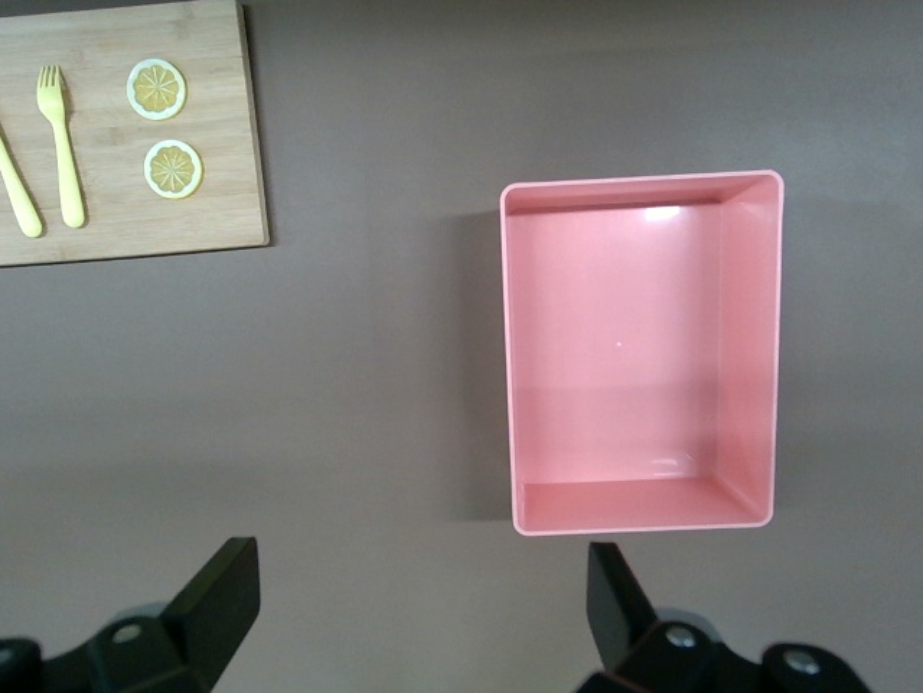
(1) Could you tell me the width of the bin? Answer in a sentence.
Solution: The estimated width of the bin is 259 millimetres.
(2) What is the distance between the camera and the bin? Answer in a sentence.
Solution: Along the camera's viewing axis, the bin is 533 millimetres out.
